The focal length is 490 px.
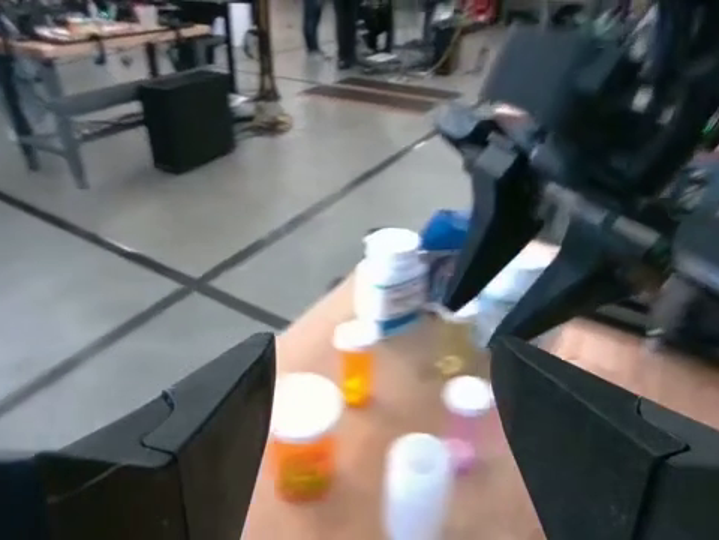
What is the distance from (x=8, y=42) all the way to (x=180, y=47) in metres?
1.120

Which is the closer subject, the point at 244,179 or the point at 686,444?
the point at 686,444

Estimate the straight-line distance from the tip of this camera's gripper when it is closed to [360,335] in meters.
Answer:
0.218

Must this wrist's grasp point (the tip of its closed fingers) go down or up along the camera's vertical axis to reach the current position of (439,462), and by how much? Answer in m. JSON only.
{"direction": "down", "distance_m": 0.076}

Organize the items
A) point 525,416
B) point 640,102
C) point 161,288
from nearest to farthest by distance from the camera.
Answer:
point 525,416 < point 640,102 < point 161,288

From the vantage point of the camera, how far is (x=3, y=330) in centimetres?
187.7

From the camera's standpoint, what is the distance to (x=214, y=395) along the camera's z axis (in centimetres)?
7.4

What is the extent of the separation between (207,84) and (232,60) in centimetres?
108.6

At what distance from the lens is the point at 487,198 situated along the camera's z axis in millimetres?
261

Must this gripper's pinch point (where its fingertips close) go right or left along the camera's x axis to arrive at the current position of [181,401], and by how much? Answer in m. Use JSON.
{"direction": "left", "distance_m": 0.034}

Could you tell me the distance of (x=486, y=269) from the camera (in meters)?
0.280

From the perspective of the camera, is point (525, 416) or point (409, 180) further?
point (409, 180)

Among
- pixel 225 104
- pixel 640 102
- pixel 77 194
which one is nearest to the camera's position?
pixel 640 102

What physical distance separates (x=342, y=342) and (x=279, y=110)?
429.8cm

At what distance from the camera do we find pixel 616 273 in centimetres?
24.4

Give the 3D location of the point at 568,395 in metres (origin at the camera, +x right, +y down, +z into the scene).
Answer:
(0.033, 0.020, 0.077)

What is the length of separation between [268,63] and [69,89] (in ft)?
6.321

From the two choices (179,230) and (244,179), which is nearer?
(179,230)

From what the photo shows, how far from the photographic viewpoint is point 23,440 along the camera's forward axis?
1447mm

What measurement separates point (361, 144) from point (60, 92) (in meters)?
2.054

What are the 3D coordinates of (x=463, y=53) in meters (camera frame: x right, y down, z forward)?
(1.257, -2.618, 5.893)

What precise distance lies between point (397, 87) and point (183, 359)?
4.253 metres

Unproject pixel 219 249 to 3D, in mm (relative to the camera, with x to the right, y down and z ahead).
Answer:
(-710, -102, 2445)

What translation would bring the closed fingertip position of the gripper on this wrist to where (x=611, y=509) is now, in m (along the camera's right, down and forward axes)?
(0.027, 0.013, -0.042)

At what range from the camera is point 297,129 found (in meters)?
4.087

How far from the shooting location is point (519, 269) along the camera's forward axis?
0.367 metres

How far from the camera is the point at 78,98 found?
9.791 feet
